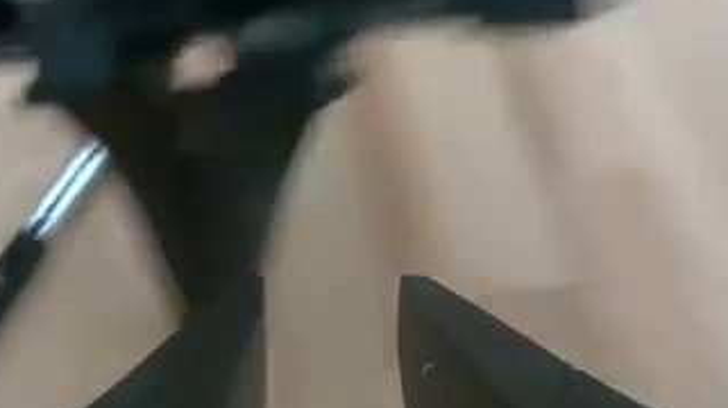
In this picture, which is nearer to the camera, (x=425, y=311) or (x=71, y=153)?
(x=425, y=311)

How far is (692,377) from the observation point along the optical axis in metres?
0.245

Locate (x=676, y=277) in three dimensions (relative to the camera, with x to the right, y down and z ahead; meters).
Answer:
(0.106, 0.025, 0.267)

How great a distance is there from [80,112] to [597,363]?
0.575 feet

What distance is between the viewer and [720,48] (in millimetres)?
346

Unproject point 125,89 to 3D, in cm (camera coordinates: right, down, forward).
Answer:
(-5.3, -2.5, 15.8)

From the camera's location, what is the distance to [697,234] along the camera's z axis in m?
0.280

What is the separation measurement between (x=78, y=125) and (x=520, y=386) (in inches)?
4.97

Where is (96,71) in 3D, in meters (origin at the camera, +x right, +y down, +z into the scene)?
(-0.058, -0.029, 0.153)

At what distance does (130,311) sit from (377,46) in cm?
16.2

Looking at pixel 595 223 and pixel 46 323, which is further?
pixel 595 223

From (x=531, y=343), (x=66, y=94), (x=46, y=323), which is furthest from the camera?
(x=46, y=323)

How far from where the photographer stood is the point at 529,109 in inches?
12.28

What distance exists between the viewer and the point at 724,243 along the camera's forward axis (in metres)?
0.278

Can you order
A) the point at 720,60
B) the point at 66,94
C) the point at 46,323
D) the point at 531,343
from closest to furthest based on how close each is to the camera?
the point at 531,343 < the point at 66,94 < the point at 46,323 < the point at 720,60

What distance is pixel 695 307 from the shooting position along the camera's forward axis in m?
0.261

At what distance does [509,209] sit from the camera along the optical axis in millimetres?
279

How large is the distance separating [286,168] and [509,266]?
106 millimetres

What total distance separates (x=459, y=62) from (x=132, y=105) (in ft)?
0.637

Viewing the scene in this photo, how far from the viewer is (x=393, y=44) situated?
1.082ft

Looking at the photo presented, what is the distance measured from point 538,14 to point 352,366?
0.134 metres

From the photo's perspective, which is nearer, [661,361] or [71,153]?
[661,361]

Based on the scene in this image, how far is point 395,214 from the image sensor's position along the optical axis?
272mm
